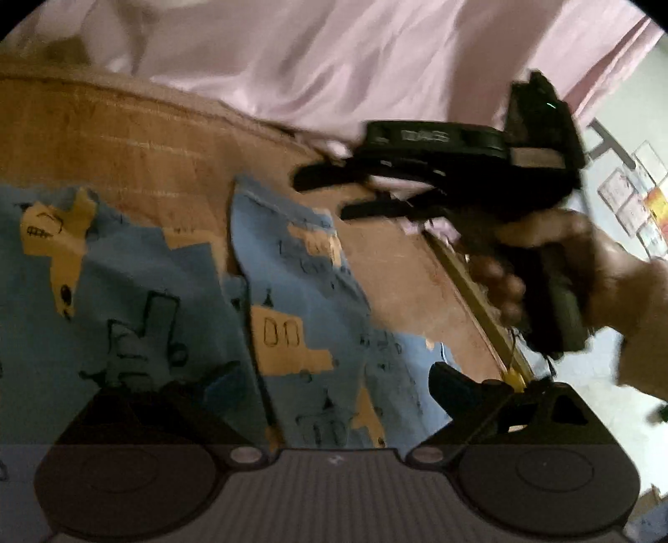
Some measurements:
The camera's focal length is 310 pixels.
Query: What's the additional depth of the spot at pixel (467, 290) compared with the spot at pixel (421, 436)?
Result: 0.475 m
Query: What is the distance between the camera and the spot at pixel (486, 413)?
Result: 0.072 m
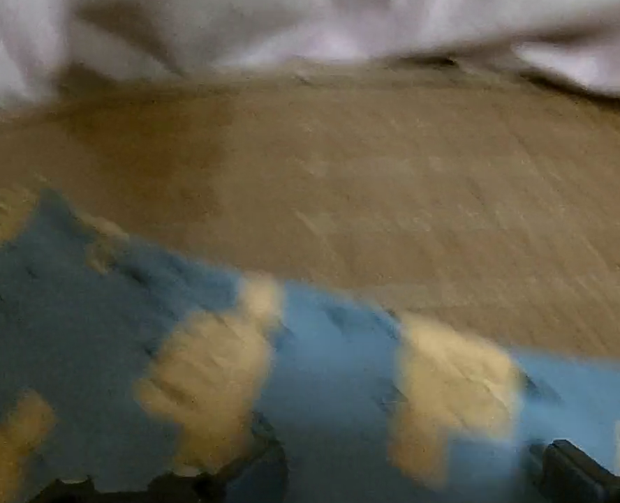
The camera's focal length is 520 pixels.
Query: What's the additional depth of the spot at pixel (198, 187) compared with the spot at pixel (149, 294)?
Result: 0.093 m
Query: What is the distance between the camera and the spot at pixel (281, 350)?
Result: 0.193 m
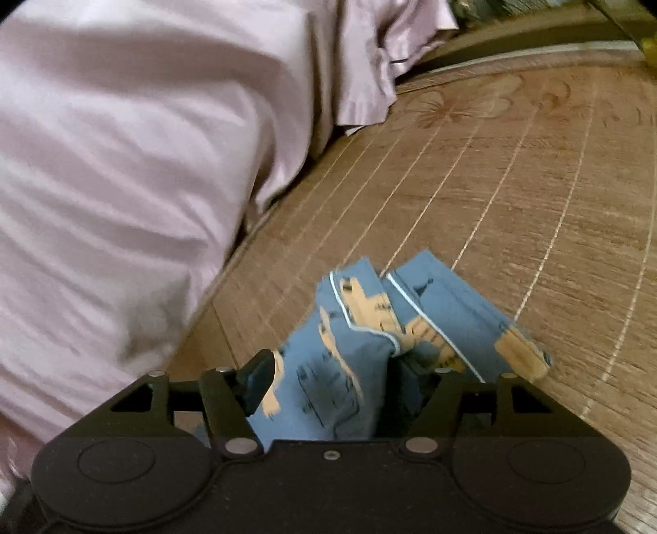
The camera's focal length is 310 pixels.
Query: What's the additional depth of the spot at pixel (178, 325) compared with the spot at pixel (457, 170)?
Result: 0.311 m
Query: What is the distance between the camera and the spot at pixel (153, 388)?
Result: 0.075 m
